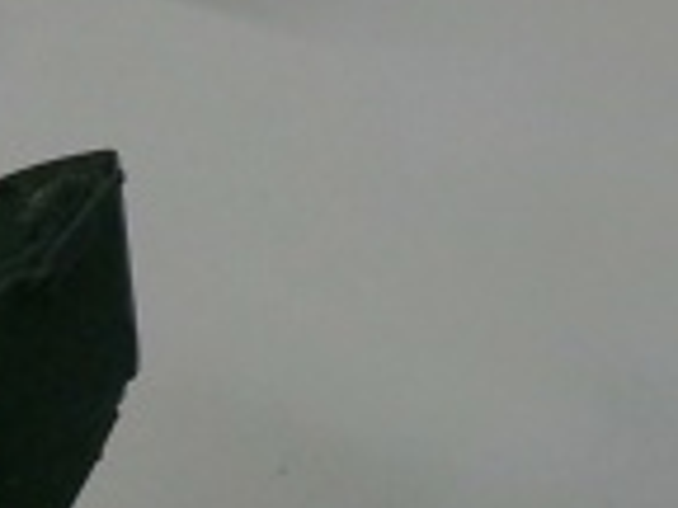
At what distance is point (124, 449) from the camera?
0.208 meters

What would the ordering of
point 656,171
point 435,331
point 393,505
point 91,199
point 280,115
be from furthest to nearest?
point 280,115 → point 656,171 → point 435,331 → point 393,505 → point 91,199

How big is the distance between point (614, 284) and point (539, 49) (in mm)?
85

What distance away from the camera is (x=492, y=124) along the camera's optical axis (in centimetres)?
25.7

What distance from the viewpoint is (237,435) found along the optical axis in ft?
0.678

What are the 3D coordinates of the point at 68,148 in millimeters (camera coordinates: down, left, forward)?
(-28, 68, 271)

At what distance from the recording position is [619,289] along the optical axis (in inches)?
8.53

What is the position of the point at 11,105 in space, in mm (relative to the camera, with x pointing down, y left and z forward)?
(-41, 87, 285)

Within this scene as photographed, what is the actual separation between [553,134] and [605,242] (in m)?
0.038

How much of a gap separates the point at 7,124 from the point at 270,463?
0.131m

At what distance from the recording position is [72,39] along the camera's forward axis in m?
0.304

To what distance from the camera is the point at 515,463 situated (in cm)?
19.4

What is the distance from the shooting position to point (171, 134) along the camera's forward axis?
269mm

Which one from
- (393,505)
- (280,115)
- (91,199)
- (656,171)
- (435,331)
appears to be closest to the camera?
(91,199)

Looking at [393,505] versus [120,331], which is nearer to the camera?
[120,331]

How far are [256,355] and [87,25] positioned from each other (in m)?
0.137

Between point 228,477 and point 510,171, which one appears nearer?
point 228,477

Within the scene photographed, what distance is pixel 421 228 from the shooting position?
0.236 m

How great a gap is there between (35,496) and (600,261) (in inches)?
6.51

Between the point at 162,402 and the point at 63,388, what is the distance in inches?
5.35

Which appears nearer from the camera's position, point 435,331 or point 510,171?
point 435,331

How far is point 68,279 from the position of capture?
3.11 inches

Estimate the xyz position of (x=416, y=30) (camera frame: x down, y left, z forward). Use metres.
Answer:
(-0.064, -0.022, 0.287)
